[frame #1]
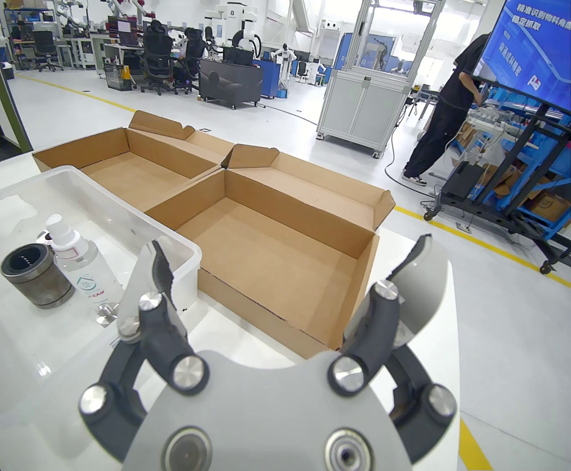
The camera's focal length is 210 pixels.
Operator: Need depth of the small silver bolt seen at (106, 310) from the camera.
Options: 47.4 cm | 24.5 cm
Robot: 24.5 cm
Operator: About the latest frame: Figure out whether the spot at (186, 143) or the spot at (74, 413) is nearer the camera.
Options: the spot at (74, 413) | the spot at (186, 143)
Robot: the spot at (74, 413)
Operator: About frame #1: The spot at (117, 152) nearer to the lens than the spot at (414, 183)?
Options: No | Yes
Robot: Yes
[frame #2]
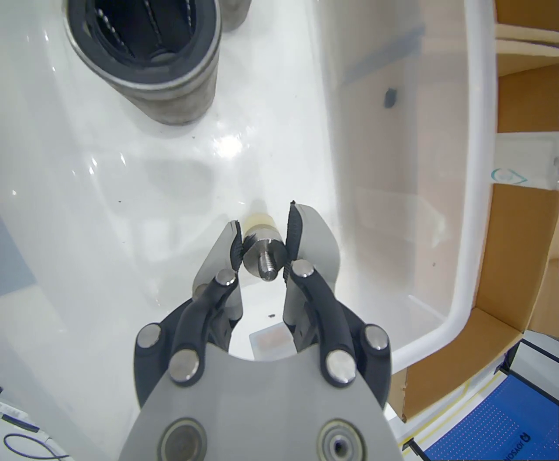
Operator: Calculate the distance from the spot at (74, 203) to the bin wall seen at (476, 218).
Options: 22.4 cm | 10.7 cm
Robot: 22.4 cm
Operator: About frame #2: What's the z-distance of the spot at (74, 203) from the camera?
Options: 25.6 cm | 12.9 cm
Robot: 12.9 cm
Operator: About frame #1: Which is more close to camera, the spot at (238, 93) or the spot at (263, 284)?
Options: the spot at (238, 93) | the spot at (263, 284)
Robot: the spot at (263, 284)
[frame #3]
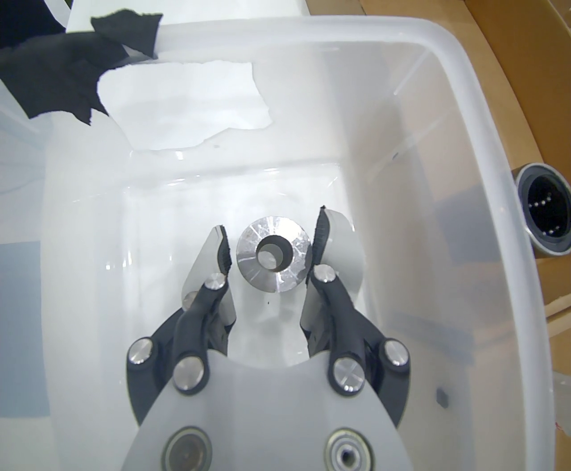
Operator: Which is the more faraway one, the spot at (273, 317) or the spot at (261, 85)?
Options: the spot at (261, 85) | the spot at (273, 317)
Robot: the spot at (273, 317)
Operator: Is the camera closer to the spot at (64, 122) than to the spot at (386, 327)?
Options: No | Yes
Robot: Yes
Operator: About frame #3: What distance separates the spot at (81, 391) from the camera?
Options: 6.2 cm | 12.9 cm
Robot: 12.9 cm
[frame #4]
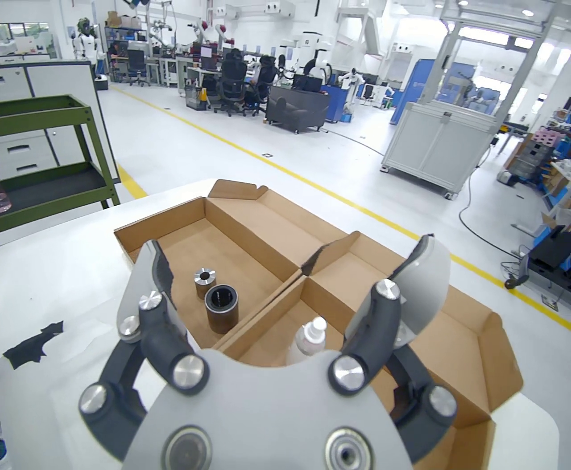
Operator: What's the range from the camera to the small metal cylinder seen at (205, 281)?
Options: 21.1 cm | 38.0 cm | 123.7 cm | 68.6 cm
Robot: 38.0 cm
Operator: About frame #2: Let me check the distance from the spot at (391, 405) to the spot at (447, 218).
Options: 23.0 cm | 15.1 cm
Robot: 23.0 cm
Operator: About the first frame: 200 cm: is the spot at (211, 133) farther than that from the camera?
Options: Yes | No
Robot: Yes
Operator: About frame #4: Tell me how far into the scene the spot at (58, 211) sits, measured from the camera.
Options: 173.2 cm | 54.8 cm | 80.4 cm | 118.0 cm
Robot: 80.4 cm
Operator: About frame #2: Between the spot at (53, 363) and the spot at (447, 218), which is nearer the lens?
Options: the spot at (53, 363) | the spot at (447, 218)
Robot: the spot at (447, 218)
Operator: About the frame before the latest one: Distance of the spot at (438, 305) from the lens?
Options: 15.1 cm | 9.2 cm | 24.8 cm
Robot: 9.2 cm
